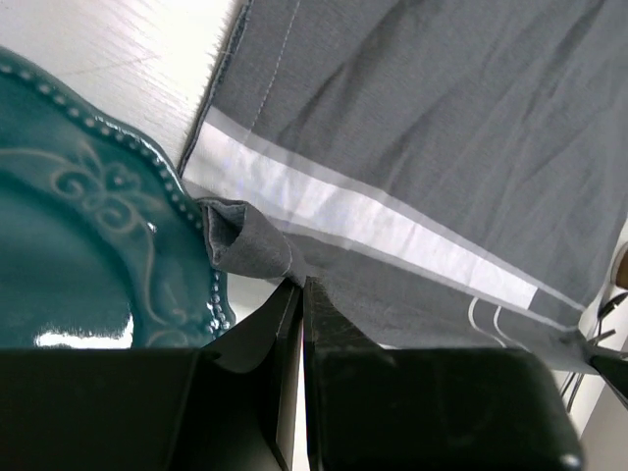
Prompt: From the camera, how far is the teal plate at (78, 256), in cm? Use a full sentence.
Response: The camera is separated from the teal plate at (78, 256) by 13.6 centimeters.

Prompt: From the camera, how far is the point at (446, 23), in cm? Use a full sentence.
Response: The camera is separated from the point at (446, 23) by 19.2 centimeters.

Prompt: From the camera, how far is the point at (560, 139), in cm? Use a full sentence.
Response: The camera is separated from the point at (560, 139) by 28.0 centimeters.

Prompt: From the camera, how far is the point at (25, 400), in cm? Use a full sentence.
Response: The camera is separated from the point at (25, 400) by 3.1 centimeters.

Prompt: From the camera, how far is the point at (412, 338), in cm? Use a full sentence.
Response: The camera is separated from the point at (412, 338) by 26.0 centimeters.

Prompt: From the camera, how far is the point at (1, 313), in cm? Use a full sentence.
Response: The camera is separated from the point at (1, 313) by 12.7 centimeters.

